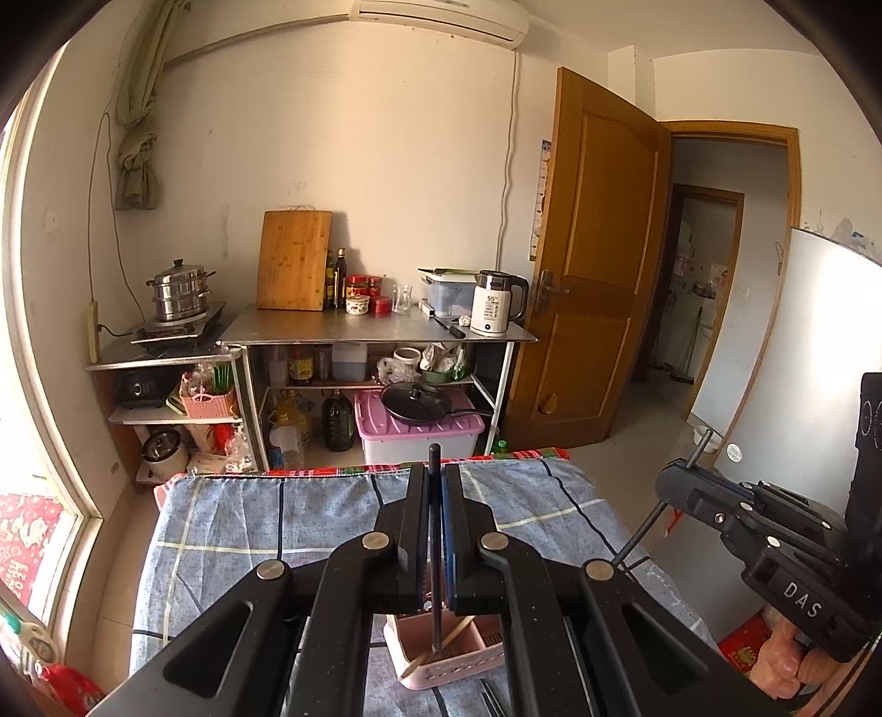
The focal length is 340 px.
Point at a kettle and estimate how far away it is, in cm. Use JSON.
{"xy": [491, 304], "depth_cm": 121.7}
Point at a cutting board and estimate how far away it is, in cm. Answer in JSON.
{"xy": [295, 237], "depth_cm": 125.6}
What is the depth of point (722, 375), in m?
1.974
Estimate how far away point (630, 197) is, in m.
1.233
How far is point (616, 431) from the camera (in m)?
2.111
